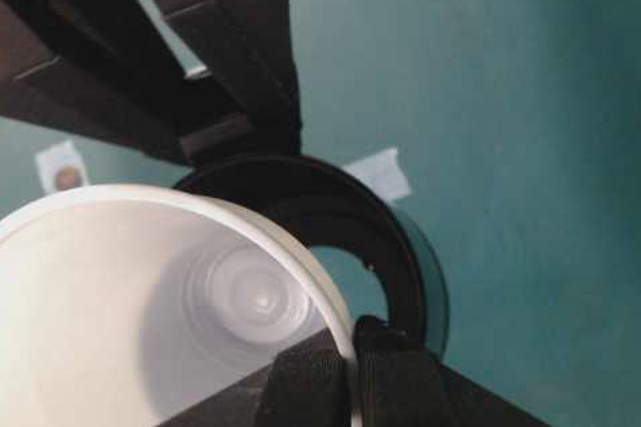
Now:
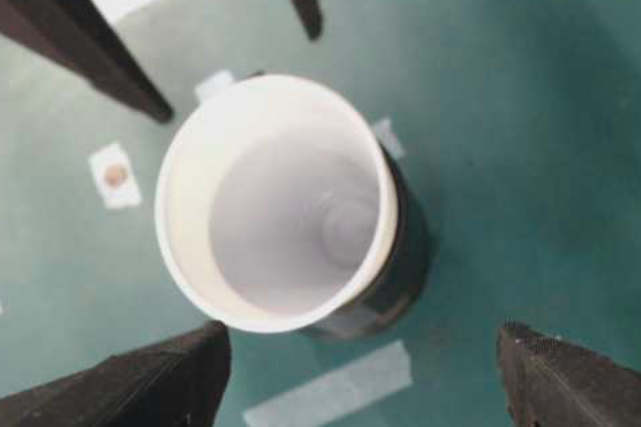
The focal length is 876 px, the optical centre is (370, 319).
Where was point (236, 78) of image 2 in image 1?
hidden
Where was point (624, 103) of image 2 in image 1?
out of view
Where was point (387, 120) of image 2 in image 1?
[393, 146]
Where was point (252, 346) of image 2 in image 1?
hidden
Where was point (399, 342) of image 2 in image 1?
hidden
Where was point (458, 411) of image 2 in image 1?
out of view
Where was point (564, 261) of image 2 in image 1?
[583, 335]
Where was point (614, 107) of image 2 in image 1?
out of view
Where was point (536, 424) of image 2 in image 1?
on the gripper
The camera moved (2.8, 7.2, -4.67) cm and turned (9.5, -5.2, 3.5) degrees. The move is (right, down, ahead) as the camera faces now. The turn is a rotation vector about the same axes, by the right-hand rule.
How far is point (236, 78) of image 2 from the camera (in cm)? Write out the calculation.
Match in image 1: hidden, so can't triangulate
Estimated depth: about 38.5 cm
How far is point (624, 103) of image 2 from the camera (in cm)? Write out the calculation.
Match in image 1: out of view, so can't triangulate
Estimated depth: about 34.5 cm
